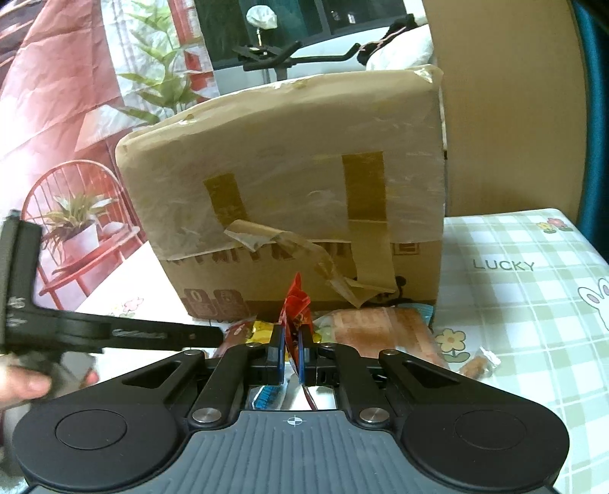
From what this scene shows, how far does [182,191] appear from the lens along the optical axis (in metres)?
0.23

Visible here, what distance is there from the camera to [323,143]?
17.9cm

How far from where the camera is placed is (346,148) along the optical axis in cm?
17.8

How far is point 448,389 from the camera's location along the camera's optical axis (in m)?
0.06

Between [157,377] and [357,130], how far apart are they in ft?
0.57

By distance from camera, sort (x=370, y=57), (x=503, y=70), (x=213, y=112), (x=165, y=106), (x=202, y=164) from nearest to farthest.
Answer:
1. (x=213, y=112)
2. (x=202, y=164)
3. (x=503, y=70)
4. (x=370, y=57)
5. (x=165, y=106)

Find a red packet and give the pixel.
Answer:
[295, 304]

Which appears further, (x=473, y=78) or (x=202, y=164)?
(x=473, y=78)

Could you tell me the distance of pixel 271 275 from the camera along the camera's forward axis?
0.861 ft

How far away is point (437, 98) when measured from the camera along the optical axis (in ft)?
0.48

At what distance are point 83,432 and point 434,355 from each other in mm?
204

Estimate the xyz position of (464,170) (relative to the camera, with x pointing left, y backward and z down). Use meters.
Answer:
(-0.356, -0.507, -0.199)

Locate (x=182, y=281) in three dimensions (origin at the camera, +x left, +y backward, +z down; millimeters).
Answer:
(130, -301, 20)

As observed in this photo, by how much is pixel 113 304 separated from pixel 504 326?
22.23 inches

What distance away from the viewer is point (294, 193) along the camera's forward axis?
0.21m

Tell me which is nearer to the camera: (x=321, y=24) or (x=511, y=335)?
(x=511, y=335)

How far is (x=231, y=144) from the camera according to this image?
0.19 m

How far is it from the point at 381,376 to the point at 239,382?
0.144ft
